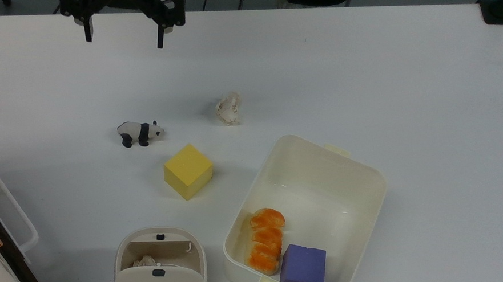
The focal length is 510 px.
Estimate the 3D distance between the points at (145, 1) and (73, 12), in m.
0.095
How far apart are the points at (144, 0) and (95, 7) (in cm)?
6.0
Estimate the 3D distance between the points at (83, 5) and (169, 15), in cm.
10.6
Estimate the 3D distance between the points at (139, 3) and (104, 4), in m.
0.041
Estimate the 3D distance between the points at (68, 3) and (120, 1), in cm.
6.2
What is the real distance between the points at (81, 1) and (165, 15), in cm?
10.5
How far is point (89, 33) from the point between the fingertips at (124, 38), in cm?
4.6
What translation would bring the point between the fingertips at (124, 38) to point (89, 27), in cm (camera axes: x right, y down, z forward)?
-4.1, -0.6, -2.4
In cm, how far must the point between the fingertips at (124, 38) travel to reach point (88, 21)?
5.3
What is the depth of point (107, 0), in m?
0.588
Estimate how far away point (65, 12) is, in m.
0.616
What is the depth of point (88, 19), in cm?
63.6
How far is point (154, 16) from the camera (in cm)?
61.2
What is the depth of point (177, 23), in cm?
62.6
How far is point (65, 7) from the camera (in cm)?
60.9
